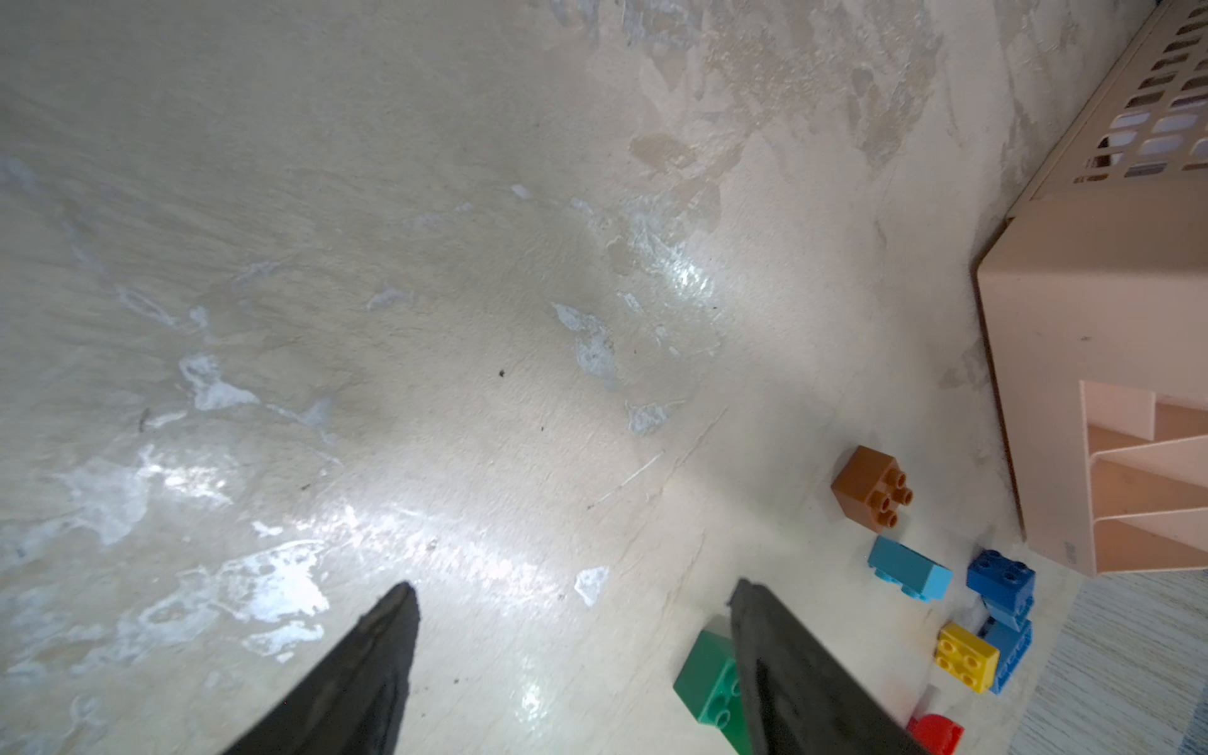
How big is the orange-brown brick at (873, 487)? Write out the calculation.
Real size: about 3.9 cm
Opposite edges: (853, 520), (893, 458)
Size in the image = sqrt((893 - 853)^2 + (520 - 458)^2) = 74 px
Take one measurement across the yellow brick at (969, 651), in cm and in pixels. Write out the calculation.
Real size: about 3.6 cm
Opposite edges: (954, 676), (979, 638)
Size in the image = sqrt((979 - 954)^2 + (676 - 638)^2) = 45 px
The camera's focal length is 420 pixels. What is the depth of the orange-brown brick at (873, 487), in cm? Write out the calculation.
Distance = focal length * real size / size in the image = 420 * 3.9 / 74 = 22.1 cm
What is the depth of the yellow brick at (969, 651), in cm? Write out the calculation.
Distance = focal length * real size / size in the image = 420 * 3.6 / 45 = 33.6 cm
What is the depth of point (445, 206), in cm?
12.3
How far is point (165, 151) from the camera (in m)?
0.095
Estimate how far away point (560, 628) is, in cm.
17.0
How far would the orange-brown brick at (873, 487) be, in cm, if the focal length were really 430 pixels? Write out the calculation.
Distance = focal length * real size / size in the image = 430 * 3.9 / 74 = 22.7 cm
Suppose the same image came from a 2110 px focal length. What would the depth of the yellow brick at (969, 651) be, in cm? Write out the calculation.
Distance = focal length * real size / size in the image = 2110 * 3.6 / 45 = 168.8 cm
